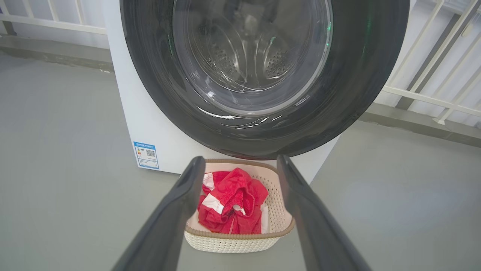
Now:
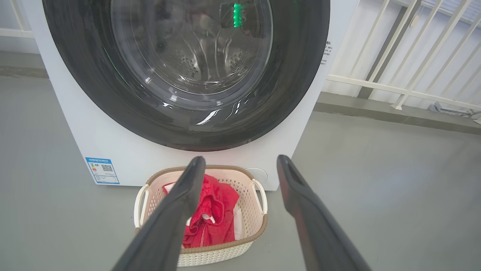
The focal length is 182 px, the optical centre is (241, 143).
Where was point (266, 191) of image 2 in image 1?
hidden
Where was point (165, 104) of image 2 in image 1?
[207, 103]
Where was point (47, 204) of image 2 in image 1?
[96, 180]
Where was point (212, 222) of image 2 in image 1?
[243, 213]
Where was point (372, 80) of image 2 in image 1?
[415, 90]
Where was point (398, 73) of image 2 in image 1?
[445, 85]
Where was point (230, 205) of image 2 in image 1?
[259, 201]
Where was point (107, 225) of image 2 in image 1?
[146, 204]
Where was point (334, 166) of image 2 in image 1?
[364, 177]
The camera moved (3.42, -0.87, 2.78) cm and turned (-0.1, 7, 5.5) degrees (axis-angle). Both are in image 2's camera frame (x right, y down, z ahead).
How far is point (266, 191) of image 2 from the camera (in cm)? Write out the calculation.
Same point in image 1: hidden, so can't triangulate
Depth by eye ≈ 73.2 cm
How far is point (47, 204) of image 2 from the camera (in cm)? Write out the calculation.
Same point in image 1: (96, 180)
Lens distortion: too large to triangulate
Depth by eye ≈ 52.0 cm
